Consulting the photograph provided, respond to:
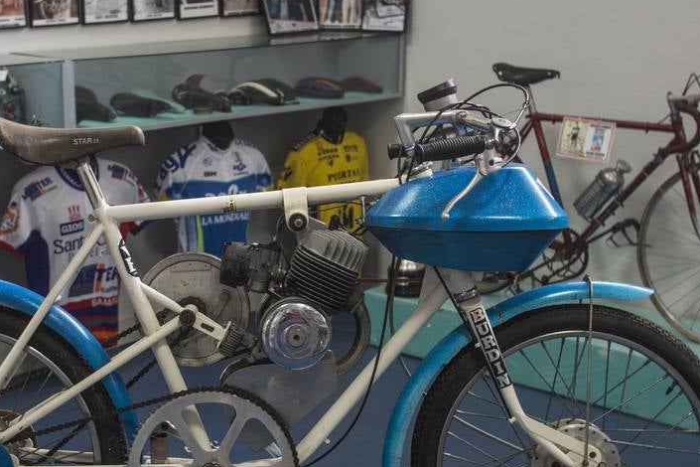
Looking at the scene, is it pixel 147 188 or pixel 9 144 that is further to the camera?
pixel 147 188

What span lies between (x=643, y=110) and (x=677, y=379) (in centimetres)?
247

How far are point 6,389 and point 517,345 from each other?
103cm

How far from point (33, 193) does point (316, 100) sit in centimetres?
132

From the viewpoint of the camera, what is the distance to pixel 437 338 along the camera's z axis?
4643mm

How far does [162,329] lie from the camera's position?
2.26 m

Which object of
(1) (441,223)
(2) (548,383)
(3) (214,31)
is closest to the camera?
(1) (441,223)

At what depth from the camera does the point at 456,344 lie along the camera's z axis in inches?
89.7

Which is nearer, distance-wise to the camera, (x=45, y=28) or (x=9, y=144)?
(x=9, y=144)

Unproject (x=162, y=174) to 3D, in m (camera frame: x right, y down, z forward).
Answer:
(-0.73, -0.23, 4.54)

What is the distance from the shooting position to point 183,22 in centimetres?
493

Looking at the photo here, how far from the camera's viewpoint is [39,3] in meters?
4.41

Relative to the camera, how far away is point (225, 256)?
226 cm

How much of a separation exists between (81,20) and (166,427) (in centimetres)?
268

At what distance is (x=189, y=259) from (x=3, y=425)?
50 cm

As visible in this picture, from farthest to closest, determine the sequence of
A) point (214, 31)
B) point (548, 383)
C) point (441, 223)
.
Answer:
point (214, 31) → point (548, 383) → point (441, 223)

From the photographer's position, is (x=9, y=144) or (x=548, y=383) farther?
(x=548, y=383)

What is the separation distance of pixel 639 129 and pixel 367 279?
2367 millimetres

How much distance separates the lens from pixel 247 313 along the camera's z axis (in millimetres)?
2322

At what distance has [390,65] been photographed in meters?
5.27

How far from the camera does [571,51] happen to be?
4.76 m

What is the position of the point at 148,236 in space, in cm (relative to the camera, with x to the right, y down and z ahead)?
(-83, 1, 480)

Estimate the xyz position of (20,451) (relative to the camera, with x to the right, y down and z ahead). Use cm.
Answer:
(-66, 44, 230)
